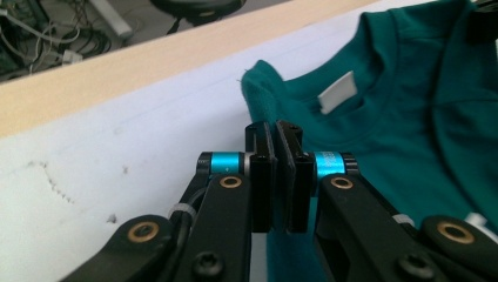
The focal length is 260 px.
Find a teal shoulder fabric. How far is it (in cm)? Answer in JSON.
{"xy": [398, 135], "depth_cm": 20.5}
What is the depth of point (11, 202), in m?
0.15
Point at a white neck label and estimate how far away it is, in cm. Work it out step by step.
Location: (337, 92)
Endpoints: (320, 105), (354, 81)
Apparent size = √((354 − 320)² + (105 − 81)²) = 42 px
True size ≈ 3.4 cm
Distance from the camera = focal length × true size ÷ apparent size = 260 × 3.4 ÷ 42 = 21.0 cm
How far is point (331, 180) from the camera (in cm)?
7.5
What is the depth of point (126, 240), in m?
0.06
